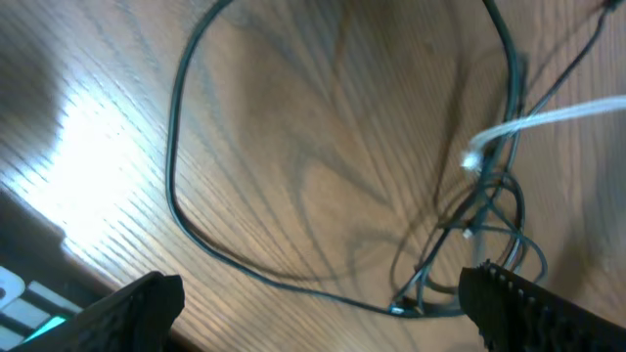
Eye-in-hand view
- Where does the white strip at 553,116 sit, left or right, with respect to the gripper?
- right
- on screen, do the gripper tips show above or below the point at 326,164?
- below
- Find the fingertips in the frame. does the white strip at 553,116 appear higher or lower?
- higher
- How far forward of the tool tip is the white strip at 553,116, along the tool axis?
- 9.1 inches
